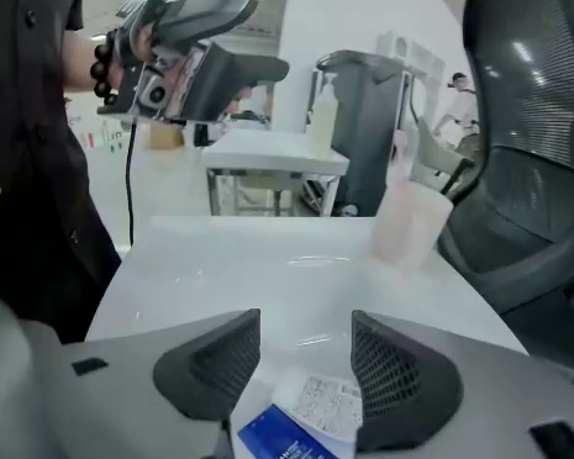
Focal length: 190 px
[request] How far away does the spot at pixel (279, 167) sit from the point where this was shot? A rough figure will do. Write numbers in words.
[reply] Fifty-seven centimetres.
[request] quick check: the spot at pixel (148, 233) or the spot at pixel (348, 299) closer to cam?
[reply] The spot at pixel (348, 299).
[request] Could you tell me how far apart the spot at pixel (279, 167) and the spot at pixel (148, 233) really are? A rough figure will do. Write numbers in words.
[reply] Forty-three centimetres.
[request] Say whether the spot at pixel (314, 254) is located less than 30 centimetres from the camera that shot this. (Y/N)
[reply] Y.
[request] For the spot at pixel (295, 52) and the spot at pixel (330, 195), which is farther from the camera?
[reply] The spot at pixel (295, 52).
